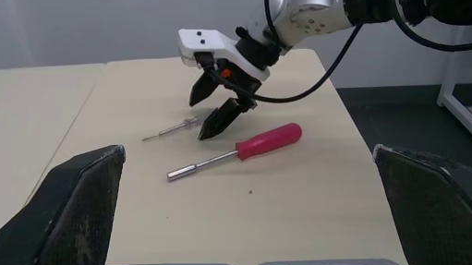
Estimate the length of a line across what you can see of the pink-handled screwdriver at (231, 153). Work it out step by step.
True size ≈ 16.8 cm
Edge pixels: (167, 177), (301, 129)
Apparent size = sqrt((301 - 167)^2 + (177 - 129)^2) = 142 px
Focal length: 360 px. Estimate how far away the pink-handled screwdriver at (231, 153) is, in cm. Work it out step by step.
Distance from the camera = focal length * true size / apparent size = 360 * 16.8 / 142 = 42.6 cm
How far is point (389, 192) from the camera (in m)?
0.095
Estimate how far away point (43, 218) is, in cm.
6.2
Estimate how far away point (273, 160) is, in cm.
42.2
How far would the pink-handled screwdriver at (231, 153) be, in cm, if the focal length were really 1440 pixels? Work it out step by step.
Distance from the camera = focal length * true size / apparent size = 1440 * 16.8 / 142 = 170.4 cm
